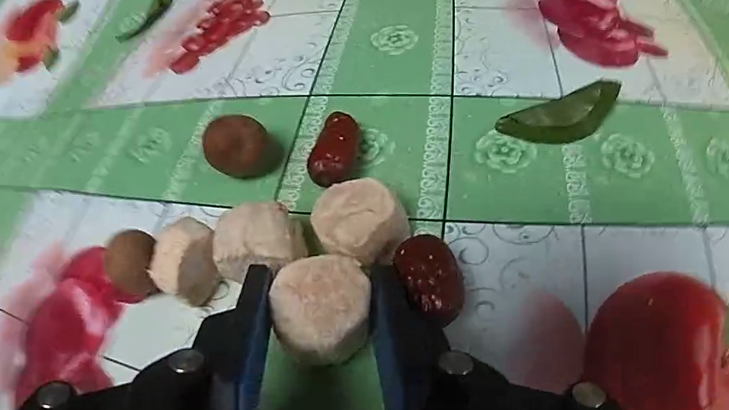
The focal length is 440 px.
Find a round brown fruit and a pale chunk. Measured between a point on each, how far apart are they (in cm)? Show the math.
Round brown fruit: at (240, 147), depth ≈ 15.7 cm
Pale chunk: at (184, 271), depth ≈ 12.8 cm
Offset in the image plane ≈ 4.1 cm
Depth offset = 15.7 − 12.8 = 2.9 cm
Total distance = √(offset in the image plane² + depth offset²) = √(4.1² + 2.9²) = 5.0 cm
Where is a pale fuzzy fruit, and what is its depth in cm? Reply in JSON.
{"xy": [320, 297], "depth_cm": 10.7}
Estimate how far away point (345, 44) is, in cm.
21.0
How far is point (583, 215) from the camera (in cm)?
12.6
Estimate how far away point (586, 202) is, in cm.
12.8
